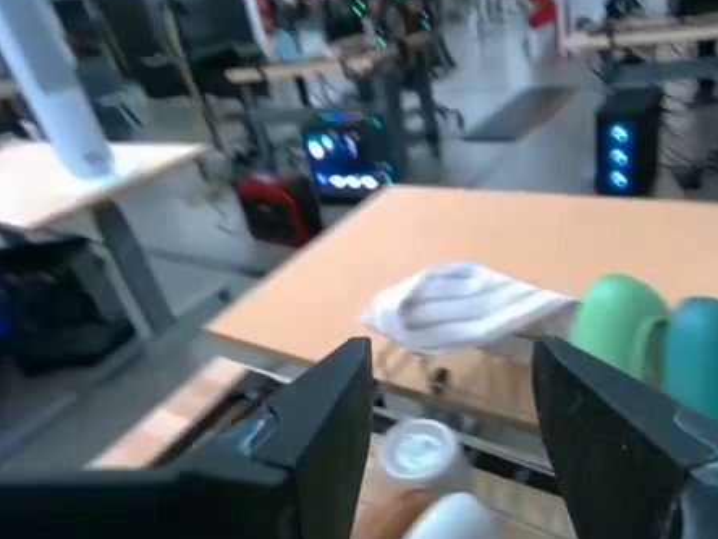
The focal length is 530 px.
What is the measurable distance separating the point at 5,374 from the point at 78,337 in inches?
17.11

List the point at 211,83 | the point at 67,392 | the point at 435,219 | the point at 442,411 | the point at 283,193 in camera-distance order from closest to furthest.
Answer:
1. the point at 442,411
2. the point at 435,219
3. the point at 67,392
4. the point at 283,193
5. the point at 211,83

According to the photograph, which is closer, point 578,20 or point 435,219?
point 435,219

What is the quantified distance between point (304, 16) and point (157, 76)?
115.9 cm

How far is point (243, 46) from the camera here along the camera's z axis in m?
3.460

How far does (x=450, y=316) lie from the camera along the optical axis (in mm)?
678

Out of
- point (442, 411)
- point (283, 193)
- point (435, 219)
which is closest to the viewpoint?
point (442, 411)

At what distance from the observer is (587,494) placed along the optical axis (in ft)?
0.265

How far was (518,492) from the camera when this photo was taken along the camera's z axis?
1.989ft

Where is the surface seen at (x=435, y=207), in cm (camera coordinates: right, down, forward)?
(19.8, -15.6, 133.3)

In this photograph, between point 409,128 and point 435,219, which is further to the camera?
point 409,128

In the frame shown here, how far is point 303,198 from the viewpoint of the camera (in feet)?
9.121

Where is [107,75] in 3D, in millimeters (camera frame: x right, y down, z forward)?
(-1703, -1326, 3784)

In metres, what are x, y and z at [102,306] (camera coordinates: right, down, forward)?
(-1.081, 0.158, 2.364)

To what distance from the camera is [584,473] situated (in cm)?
8.2

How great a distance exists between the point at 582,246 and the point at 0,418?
2.237 meters

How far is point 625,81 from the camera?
8.400ft

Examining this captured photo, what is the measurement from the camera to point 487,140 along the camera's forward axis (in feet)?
11.733

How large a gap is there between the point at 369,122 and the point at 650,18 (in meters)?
1.495

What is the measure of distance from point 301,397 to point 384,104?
3.113 m

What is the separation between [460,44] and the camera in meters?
5.269

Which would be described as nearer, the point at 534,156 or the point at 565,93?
the point at 534,156

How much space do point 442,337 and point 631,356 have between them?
26.8cm
